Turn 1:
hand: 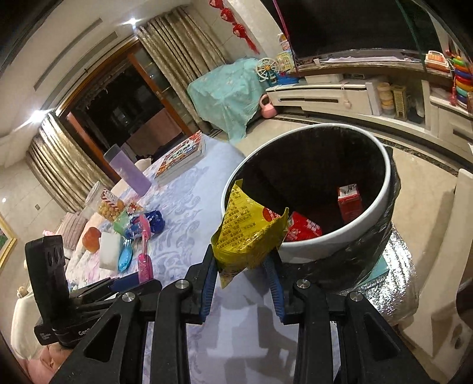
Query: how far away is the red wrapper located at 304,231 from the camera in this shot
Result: about 0.277 metres
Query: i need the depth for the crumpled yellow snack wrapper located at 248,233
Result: about 0.097 metres
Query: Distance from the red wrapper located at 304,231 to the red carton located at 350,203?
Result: about 0.090 metres
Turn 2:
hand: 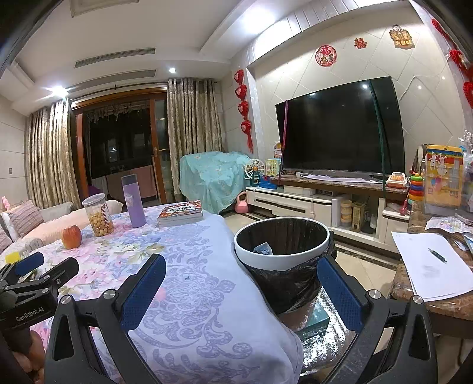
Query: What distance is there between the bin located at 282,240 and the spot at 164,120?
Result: about 3.110 metres
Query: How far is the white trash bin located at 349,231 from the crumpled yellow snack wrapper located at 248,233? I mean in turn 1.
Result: about 0.073 metres
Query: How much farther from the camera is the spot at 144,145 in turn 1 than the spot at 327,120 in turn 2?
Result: 2.217 metres
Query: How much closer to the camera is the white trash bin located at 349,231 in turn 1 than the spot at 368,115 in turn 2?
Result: 0.809 metres
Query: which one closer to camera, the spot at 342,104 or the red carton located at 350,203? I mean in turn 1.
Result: the red carton located at 350,203
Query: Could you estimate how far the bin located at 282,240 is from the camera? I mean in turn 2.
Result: about 0.461 metres
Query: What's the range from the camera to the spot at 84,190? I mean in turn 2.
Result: about 2.137 metres
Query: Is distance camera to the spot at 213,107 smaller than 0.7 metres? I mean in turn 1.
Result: no
